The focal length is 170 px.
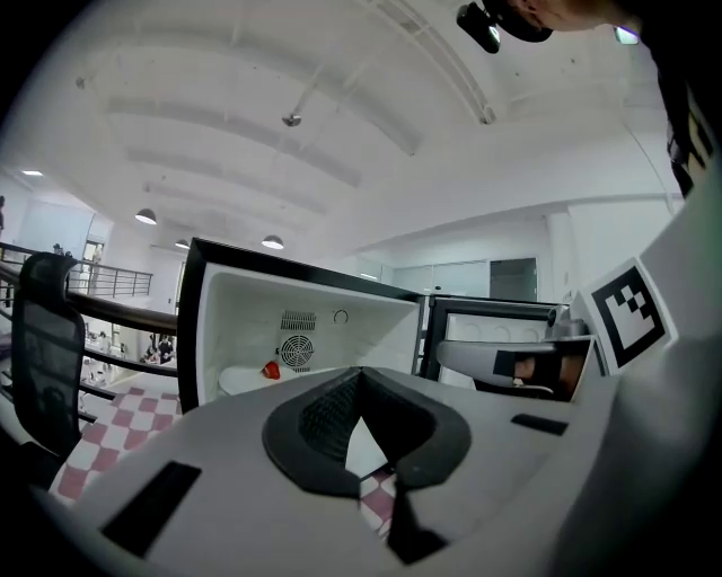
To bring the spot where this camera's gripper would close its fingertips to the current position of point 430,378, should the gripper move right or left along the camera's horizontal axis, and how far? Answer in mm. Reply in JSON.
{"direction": "right", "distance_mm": 130}

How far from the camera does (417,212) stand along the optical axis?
2059mm

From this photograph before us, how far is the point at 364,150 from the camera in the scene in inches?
89.43

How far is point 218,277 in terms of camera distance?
5.61 inches

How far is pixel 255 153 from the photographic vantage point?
2.15 metres

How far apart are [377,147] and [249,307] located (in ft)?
9.50

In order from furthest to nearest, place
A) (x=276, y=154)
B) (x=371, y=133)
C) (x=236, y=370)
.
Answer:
(x=276, y=154), (x=371, y=133), (x=236, y=370)

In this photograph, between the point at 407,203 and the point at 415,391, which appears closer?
the point at 415,391

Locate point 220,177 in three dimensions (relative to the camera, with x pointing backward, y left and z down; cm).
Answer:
(-230.3, 261.2, -202.0)

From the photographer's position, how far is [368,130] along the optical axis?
6.208 ft

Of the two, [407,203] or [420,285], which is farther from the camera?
[420,285]

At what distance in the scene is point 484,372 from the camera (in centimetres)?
9.9

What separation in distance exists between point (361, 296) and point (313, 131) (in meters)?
2.98

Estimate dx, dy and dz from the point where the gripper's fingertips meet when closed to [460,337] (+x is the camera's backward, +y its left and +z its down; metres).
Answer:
(-0.183, -0.184, 0.047)

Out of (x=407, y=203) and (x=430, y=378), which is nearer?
(x=430, y=378)

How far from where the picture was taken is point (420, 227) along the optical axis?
2024 mm

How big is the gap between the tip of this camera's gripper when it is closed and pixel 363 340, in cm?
35.0

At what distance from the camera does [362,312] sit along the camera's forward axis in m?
0.47

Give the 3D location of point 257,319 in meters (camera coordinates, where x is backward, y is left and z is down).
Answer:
(-0.332, 0.223, 0.074)

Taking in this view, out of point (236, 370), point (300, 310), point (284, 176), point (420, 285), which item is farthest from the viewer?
point (420, 285)

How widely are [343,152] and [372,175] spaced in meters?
0.68

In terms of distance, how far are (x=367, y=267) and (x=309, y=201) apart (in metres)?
1.97

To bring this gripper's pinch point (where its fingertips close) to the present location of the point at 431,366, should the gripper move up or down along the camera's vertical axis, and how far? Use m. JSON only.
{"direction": "down", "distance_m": 0.108}

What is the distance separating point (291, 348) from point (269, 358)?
5.7cm

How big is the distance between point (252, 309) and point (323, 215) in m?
3.80

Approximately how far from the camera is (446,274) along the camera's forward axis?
3.34 m

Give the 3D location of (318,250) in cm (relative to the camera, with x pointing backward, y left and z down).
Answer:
(-363.8, 93.0, -77.1)
